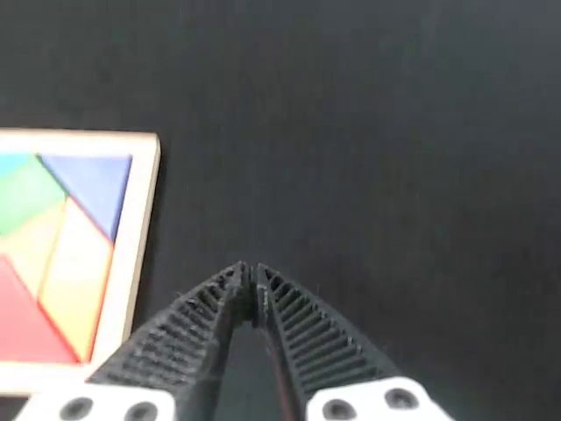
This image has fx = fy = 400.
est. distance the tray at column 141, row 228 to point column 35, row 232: 0.05m
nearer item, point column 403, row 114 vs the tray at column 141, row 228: the tray at column 141, row 228
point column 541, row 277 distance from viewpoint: 0.17m
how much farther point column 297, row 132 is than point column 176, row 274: 0.03m
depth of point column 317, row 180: 0.19m
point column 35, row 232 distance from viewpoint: 0.18m
